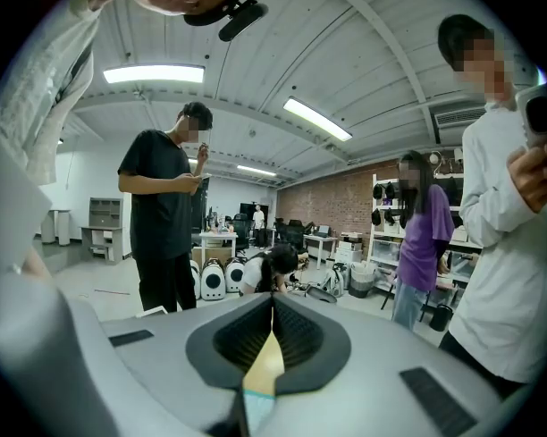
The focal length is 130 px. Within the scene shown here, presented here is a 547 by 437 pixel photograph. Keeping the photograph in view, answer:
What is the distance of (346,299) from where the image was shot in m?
1.655

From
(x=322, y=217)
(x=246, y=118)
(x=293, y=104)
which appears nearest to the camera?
(x=293, y=104)

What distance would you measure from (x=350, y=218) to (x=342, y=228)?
32.7cm

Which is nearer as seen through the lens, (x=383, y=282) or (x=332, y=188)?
(x=383, y=282)

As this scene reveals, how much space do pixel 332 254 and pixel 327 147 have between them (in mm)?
2406

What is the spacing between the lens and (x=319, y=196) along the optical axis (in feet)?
13.239

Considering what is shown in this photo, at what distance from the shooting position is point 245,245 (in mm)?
2850

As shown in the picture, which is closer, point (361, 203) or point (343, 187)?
point (361, 203)

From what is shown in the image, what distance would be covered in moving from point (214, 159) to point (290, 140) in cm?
222.7

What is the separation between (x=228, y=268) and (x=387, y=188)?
2685 mm

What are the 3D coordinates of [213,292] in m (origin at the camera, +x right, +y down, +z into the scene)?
(-0.741, 0.903, 1.436)

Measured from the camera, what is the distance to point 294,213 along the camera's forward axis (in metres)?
5.083

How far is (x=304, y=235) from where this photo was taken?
3.593 meters

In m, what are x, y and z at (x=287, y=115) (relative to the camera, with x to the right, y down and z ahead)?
(0.246, -1.824, 2.091)

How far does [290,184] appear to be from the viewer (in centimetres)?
498.1

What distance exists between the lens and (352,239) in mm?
2590

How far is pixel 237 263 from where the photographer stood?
179.1cm

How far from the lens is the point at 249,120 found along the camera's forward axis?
80.17 inches

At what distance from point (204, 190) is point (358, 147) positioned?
5.225m

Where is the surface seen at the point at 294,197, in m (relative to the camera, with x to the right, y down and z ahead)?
(0.815, -0.835, 5.196)

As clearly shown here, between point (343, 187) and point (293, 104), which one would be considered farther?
point (343, 187)

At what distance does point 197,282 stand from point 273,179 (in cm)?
435.5

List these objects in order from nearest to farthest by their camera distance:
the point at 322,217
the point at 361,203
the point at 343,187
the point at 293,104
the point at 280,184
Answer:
1. the point at 293,104
2. the point at 361,203
3. the point at 343,187
4. the point at 322,217
5. the point at 280,184
